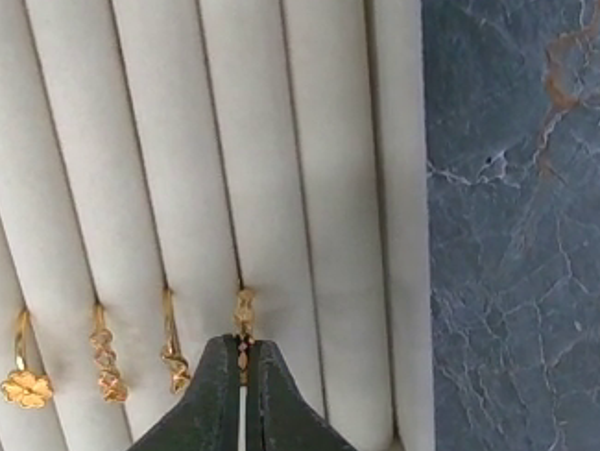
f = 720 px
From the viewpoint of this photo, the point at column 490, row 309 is 180 mm away.
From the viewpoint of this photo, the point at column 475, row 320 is 180 mm away.
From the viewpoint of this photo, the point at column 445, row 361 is 184 mm away.
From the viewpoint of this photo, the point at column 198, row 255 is 149 mm away.
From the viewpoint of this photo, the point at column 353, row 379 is 164 mm away.
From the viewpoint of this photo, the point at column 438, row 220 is 169 mm away.
